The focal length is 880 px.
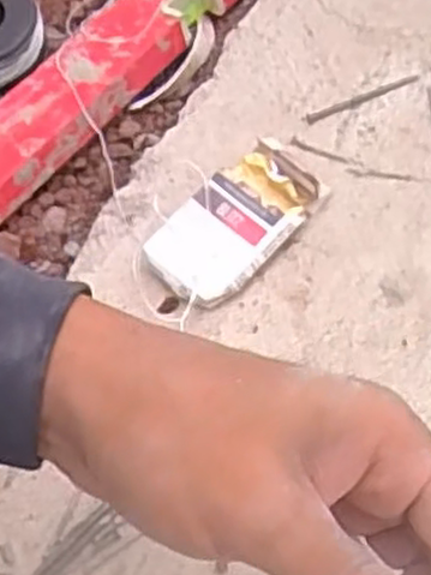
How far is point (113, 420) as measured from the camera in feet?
0.709

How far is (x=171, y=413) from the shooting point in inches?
8.43

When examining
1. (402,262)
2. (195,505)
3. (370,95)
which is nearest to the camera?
(195,505)

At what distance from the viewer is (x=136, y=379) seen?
218 mm

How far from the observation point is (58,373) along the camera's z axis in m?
0.225

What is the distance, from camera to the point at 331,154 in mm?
538

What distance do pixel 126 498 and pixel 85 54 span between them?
439 mm

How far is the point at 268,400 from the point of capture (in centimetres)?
21.6

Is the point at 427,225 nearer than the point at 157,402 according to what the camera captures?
No

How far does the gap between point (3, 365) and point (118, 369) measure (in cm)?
3.0

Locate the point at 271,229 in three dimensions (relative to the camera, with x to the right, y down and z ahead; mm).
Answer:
(32, -32, 490)

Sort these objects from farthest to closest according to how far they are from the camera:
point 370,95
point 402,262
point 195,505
point 370,95 > point 402,262 > point 195,505

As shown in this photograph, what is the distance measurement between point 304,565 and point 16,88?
18.05 inches

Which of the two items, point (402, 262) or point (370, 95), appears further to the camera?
point (370, 95)

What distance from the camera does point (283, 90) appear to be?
0.564 meters

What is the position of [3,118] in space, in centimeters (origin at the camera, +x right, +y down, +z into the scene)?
(-13.7, -11.0, 57.9)

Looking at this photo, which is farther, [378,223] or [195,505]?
[378,223]

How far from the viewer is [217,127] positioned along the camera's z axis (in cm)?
55.8

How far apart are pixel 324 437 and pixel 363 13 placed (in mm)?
442

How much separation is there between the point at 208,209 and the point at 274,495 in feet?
1.016

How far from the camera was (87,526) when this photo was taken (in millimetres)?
447

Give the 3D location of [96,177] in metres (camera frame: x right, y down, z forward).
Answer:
(-0.079, -0.074, 0.595)

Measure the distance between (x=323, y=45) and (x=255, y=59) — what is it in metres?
0.047
